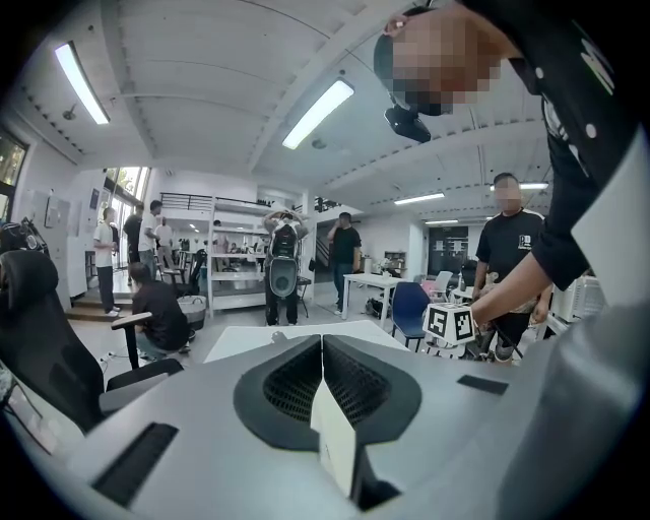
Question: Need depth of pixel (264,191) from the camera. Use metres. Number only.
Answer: 7.474

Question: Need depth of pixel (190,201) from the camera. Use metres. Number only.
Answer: 6.010

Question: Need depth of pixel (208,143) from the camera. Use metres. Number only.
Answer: 1.879

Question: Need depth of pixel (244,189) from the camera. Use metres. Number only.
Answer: 6.900

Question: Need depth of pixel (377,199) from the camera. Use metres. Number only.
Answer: 4.434

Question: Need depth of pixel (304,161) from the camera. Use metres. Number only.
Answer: 2.733

